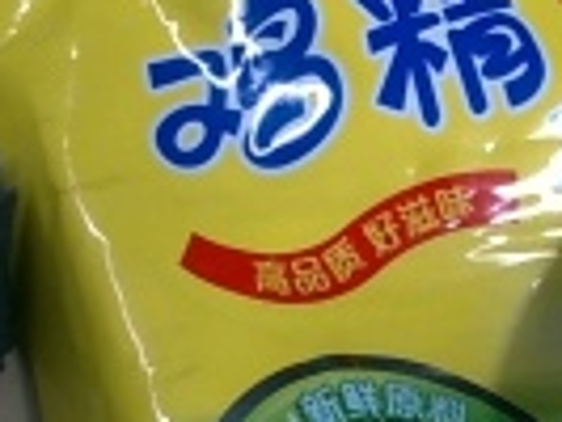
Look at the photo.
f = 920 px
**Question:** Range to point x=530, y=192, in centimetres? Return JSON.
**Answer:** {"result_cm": 9.8}

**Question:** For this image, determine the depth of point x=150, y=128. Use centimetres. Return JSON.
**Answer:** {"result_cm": 9.6}

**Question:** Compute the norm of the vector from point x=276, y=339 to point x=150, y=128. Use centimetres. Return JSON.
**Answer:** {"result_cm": 2.6}

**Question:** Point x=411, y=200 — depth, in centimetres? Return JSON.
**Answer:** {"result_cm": 9.6}

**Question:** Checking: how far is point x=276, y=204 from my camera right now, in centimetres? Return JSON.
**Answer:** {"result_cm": 9.5}

